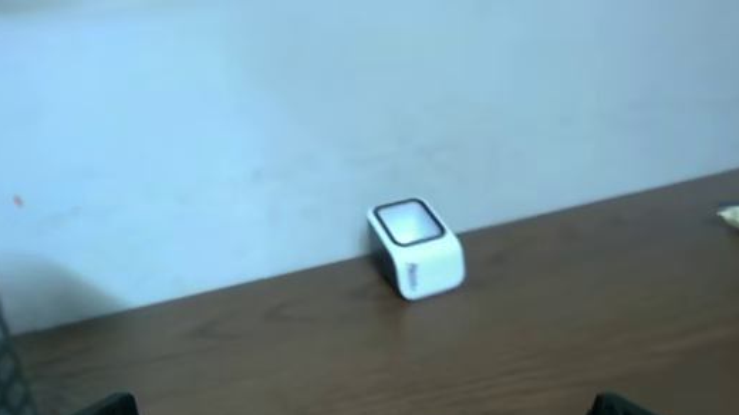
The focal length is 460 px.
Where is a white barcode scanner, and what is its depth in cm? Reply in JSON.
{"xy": [417, 249], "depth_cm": 54.6}
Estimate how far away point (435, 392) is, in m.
0.422
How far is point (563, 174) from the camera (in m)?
0.730
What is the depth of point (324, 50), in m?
0.559
